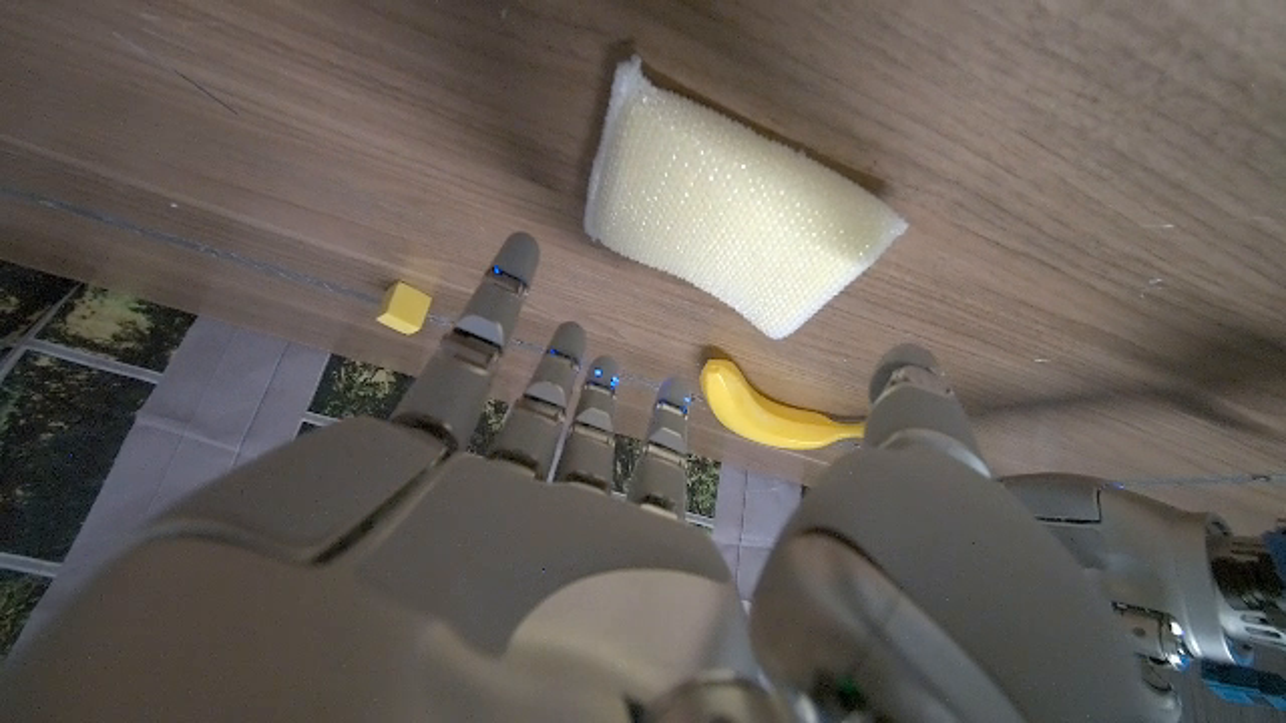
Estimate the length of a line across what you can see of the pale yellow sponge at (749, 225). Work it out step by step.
Real size ≈ 10.2 cm
Edges: (601, 140), (848, 283)
Apparent size = √((848 - 601)² + (283 - 140)²) = 285 px
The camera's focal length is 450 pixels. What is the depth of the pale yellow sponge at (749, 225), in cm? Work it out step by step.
Distance from the camera = focal length · real size / apparent size = 450 · 10.2 / 285 = 16.1 cm
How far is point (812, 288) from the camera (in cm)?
17.6
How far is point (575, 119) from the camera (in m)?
0.160
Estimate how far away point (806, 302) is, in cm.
18.3
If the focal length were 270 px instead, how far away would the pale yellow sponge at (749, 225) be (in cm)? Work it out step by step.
Distance from the camera = focal length · real size / apparent size = 270 · 10.2 / 285 = 9.7 cm
